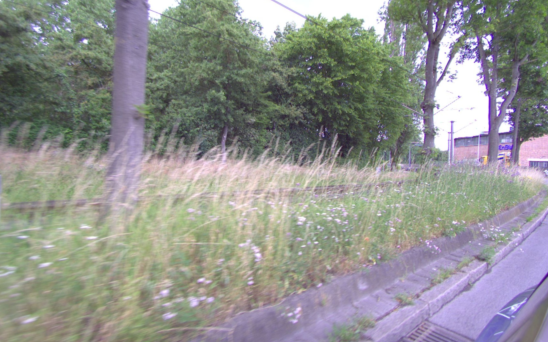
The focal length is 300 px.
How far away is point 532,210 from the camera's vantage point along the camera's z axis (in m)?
8.85

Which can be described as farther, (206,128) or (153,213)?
(206,128)

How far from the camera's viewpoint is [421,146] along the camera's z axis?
8968 mm

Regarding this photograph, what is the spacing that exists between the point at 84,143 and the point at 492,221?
16648mm

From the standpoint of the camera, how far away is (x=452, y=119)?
117 feet

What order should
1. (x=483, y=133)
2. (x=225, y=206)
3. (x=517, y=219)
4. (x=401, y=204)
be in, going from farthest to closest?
(x=483, y=133) → (x=225, y=206) → (x=517, y=219) → (x=401, y=204)

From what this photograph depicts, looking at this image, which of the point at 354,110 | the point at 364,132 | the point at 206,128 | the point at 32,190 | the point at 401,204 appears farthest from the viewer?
the point at 364,132

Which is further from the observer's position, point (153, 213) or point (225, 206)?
point (225, 206)

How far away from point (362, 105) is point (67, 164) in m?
21.9

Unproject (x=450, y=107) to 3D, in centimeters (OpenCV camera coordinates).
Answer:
(1385, -484, 2341)

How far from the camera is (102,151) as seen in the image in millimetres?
14836

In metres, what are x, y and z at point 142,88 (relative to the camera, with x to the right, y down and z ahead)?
(-1.47, -0.89, 3.28)

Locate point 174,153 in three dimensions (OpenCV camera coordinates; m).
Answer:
(-6.01, -1.04, 17.61)

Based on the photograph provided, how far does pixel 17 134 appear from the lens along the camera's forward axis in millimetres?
13338

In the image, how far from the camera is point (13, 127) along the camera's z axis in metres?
13.4

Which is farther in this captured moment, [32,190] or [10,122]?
[10,122]

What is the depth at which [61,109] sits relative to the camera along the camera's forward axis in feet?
45.5

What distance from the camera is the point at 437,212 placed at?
509 cm

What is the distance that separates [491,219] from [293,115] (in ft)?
58.4

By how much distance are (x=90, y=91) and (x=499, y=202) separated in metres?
18.6

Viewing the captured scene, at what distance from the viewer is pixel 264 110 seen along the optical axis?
21171mm

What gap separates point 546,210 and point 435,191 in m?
6.24

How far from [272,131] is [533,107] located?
2221cm
